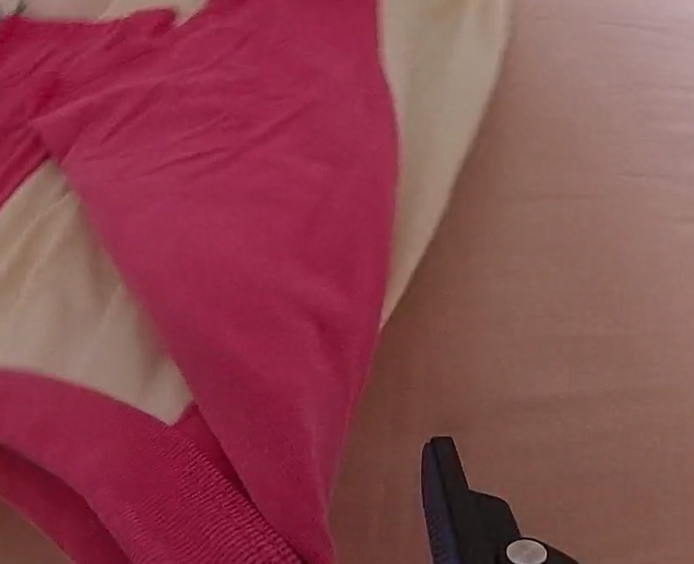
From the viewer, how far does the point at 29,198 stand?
25.8 centimetres

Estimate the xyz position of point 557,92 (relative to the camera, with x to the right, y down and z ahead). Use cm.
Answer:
(11.8, -10.9, 27.0)

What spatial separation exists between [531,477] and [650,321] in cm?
8.3

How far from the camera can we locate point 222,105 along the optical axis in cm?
24.5

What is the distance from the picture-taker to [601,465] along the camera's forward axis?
0.171 m

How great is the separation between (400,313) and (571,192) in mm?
102

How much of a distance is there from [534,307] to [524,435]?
0.054m

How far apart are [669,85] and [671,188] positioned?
88mm

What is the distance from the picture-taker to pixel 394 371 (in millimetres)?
206

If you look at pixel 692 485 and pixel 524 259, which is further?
pixel 524 259

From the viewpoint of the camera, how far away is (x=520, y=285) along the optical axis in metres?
0.215

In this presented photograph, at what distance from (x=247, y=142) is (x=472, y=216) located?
10.7cm

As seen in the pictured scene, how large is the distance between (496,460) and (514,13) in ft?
0.955

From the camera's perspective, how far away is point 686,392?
0.578 feet

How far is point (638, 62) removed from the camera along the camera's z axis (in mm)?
274

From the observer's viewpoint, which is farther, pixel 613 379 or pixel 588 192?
pixel 588 192

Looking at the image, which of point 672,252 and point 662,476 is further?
point 672,252

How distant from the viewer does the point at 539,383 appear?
0.630 feet

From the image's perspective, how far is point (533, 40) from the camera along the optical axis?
29.7cm

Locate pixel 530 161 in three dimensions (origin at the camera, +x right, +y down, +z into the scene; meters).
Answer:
(0.091, -0.061, 0.247)

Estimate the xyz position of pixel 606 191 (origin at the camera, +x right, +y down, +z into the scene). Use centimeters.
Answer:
(12.4, -4.5, 23.1)
